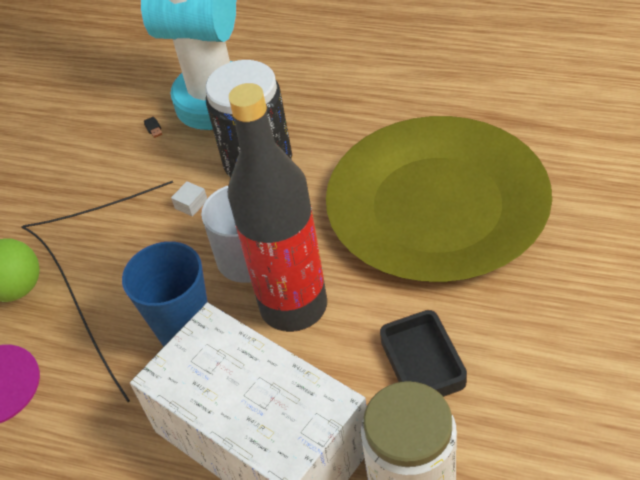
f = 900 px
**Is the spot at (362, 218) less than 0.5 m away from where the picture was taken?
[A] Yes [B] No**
[B]

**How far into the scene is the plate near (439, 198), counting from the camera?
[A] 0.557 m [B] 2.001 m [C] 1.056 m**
[C]

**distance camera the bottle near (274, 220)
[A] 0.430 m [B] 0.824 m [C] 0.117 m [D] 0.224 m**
[B]

